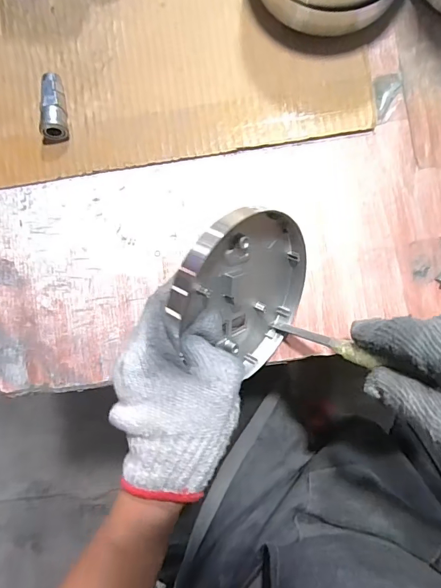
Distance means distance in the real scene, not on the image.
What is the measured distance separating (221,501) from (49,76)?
43.2 centimetres

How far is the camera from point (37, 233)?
14.76 inches

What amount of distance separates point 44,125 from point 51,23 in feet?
0.35

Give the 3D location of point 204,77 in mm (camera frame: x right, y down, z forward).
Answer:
(-14, -196, 373)

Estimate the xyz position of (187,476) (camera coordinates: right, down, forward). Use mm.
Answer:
(-21, 114, 257)

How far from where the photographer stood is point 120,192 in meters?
0.37

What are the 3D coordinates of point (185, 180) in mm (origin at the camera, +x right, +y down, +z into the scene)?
(-32, -103, 372)

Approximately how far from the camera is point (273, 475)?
1.389ft

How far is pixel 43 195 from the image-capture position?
14.81 inches

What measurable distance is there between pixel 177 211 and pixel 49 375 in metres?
0.19

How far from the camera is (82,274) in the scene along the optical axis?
0.37m

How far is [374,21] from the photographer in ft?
1.20

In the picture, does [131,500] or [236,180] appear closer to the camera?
[131,500]

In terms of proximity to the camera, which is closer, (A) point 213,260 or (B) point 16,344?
(A) point 213,260

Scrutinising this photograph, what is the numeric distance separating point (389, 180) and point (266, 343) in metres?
0.18

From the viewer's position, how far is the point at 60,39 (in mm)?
380

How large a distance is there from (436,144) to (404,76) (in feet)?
0.22

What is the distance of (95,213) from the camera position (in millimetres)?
373

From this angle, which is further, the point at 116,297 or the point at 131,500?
the point at 116,297

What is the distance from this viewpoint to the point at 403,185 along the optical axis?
1.192ft

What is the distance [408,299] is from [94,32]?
372mm
